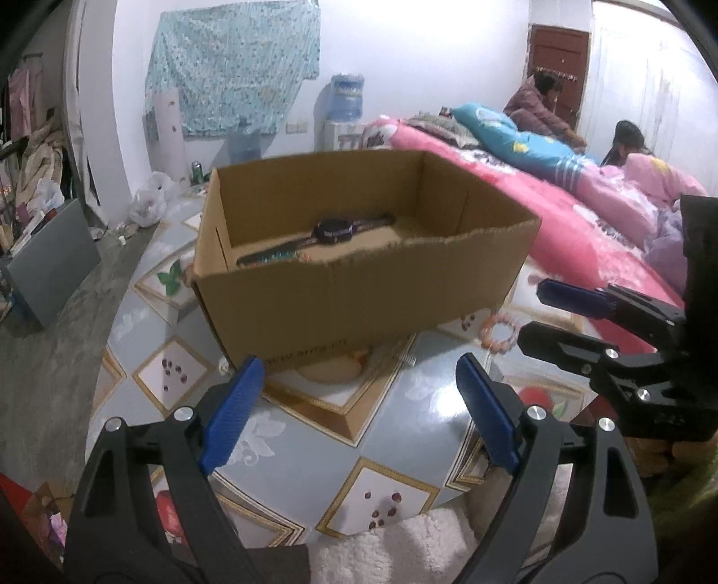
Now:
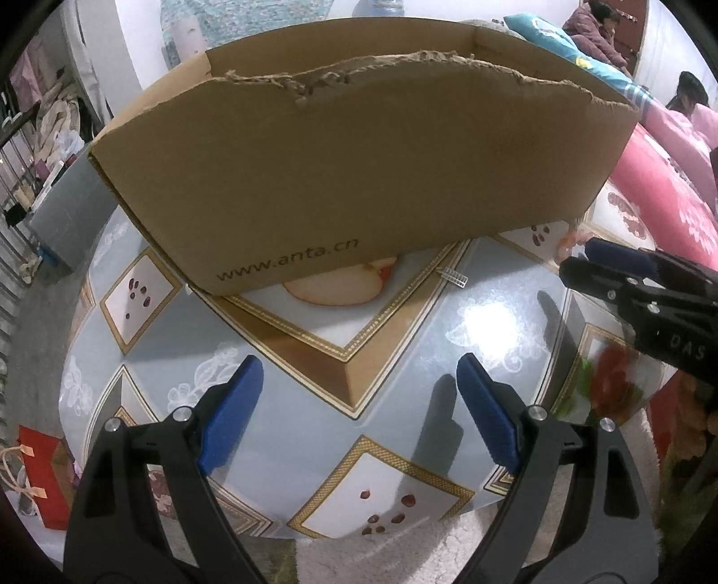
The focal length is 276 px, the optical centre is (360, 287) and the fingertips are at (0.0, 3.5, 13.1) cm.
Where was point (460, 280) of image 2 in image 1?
[411, 361]
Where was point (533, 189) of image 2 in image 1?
[458, 295]
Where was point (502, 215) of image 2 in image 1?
[438, 315]
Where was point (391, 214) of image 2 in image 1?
[367, 324]
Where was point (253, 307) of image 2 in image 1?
[278, 384]
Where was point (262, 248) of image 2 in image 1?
[287, 347]
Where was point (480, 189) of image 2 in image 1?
[421, 303]
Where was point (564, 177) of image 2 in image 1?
[480, 282]
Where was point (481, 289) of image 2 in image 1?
[426, 364]
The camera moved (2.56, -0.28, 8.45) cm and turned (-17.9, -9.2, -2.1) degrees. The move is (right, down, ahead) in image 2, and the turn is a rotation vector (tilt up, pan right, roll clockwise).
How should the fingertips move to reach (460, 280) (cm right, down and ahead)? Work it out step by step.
Match in image 1: (411, 361)
Lens distortion: small
With the camera's turn undone = (411, 361) rotated by (17.9, 9.2, 2.1) degrees = (455, 277)
Shift in x = 455 - 460 = -5 px, too small to triangulate
Depth by eye ≈ 14.9 cm
Right of the camera ≈ 5.6 cm
Down from the camera ≈ -0.3 cm
Offset = (right, down, depth) - fingertips = (5.6, -0.3, 14.9) - (0.0, 3.5, 13.1) = (5.6, -3.8, 1.8) cm
Between the fingers? no
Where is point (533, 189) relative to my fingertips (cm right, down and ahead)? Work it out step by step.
Match in image 1: (458, 295)
Lens distortion: too large to triangulate
Depth by eye ≈ 13.2 cm
Right of the camera ≈ 10.2 cm
Down from the camera ≈ -5.7 cm
Offset = (right, down, depth) - fingertips = (10.2, -5.7, 13.2) - (0.0, 3.5, 13.1) = (10.2, -9.2, 0.1) cm
Between the fingers? no
